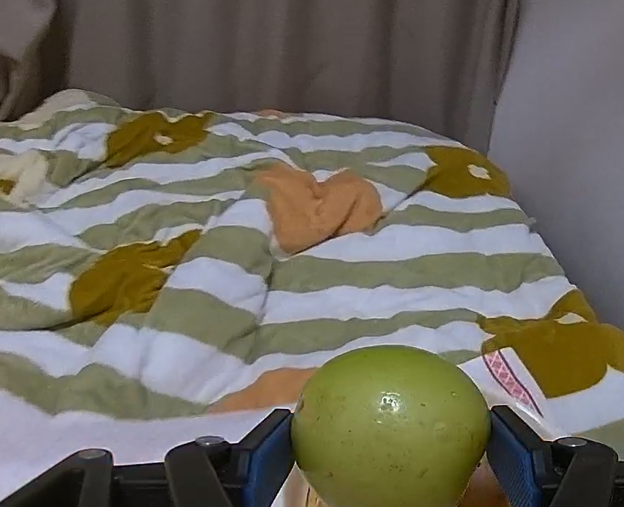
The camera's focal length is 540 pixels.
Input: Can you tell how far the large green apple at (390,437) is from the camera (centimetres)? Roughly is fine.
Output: 12 centimetres
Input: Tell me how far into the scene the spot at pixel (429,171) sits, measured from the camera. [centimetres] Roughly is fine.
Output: 104 centimetres
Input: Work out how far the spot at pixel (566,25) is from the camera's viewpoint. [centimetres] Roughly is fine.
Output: 99 centimetres
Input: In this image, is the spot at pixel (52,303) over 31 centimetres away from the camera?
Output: yep
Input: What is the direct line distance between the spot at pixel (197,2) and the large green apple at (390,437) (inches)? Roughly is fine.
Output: 51 inches
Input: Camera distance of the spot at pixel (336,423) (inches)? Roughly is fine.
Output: 5 inches
